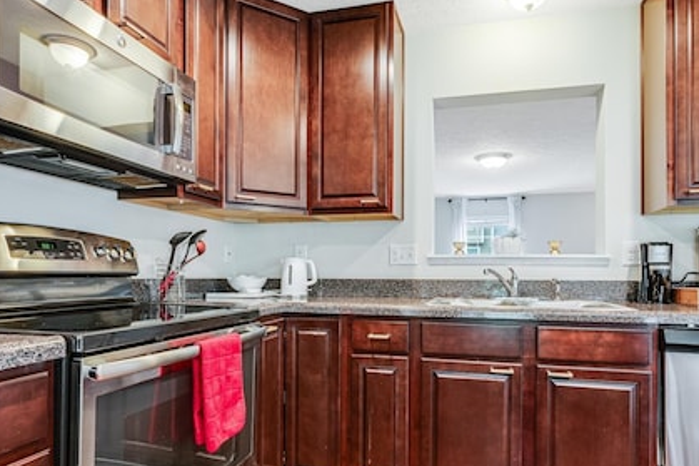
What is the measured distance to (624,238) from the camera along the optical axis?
2.23 metres

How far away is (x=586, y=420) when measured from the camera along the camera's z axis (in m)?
1.64

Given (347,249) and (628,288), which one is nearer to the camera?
(628,288)

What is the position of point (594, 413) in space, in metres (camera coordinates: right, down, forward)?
(0.93, 0.68, 1.63)

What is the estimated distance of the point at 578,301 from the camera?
2.18 meters

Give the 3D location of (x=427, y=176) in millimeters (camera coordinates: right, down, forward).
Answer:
(439, -303, 2549)

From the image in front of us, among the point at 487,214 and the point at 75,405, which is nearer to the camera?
the point at 75,405

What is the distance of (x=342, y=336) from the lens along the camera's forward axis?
1.95 m

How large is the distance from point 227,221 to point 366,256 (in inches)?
32.4

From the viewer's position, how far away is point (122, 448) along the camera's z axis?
1089mm

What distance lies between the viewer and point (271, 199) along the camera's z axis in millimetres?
2293

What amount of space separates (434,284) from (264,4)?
5.35ft

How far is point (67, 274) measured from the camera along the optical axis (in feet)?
5.30

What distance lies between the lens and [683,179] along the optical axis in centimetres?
192

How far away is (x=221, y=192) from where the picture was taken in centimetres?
214

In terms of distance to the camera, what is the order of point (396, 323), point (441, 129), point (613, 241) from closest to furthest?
point (396, 323) < point (613, 241) < point (441, 129)

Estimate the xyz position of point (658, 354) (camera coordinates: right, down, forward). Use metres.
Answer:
(1.15, 0.45, 1.60)

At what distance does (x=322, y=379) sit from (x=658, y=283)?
1.63m

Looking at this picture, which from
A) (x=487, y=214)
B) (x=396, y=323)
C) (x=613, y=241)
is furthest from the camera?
(x=487, y=214)

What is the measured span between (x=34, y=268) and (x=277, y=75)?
1.39m

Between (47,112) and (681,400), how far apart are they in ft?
7.24

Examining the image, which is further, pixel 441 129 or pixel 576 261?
pixel 441 129

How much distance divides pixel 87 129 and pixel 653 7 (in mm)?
2402
